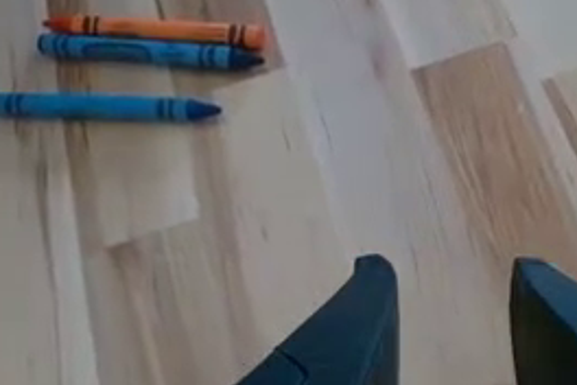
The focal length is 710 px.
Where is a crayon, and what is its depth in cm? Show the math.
Position in the image: (64, 47)
Opposite edges: (37, 44), (262, 60)
Apparent size = √((262 - 37)² + (60 - 44)²) = 226 px
Physical size ≈ 9.2 cm
Distance from the camera = focal length · physical size / apparent size = 710 · 9.2 / 226 = 28.9 cm
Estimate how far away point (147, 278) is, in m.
0.242
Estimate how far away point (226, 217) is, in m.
0.250
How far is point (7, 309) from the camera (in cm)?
24.1
